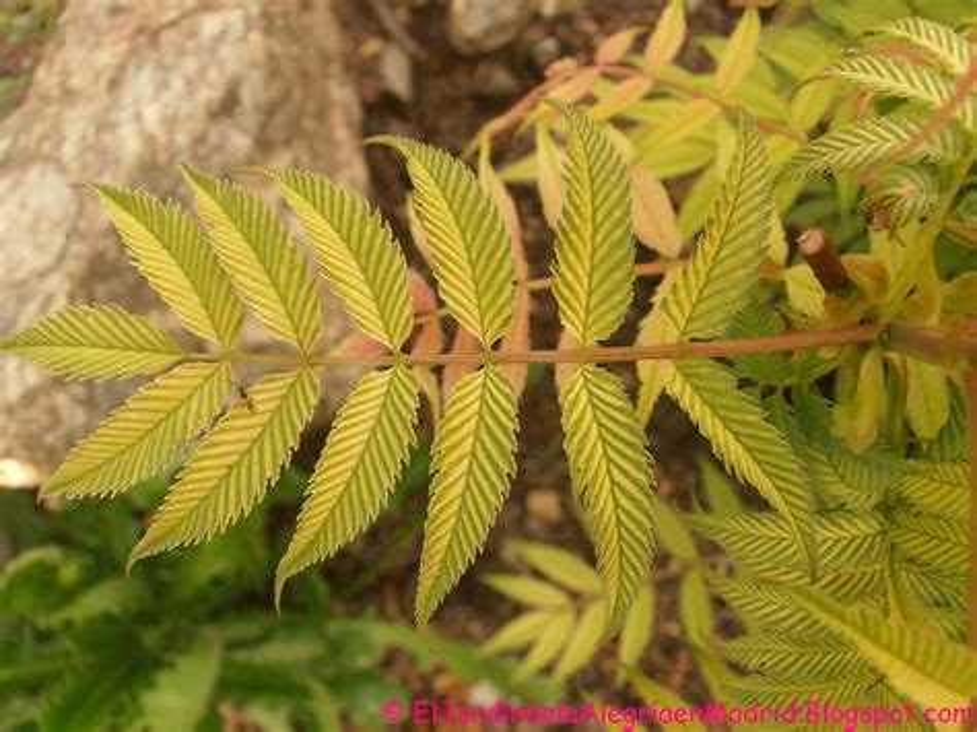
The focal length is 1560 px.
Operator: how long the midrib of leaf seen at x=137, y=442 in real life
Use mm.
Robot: Somewhere around 48mm.
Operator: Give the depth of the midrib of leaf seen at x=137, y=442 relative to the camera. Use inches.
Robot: It's about 12.7in away.
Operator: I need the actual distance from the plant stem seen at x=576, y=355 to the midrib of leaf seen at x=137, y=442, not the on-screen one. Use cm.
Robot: Around 9.3cm.
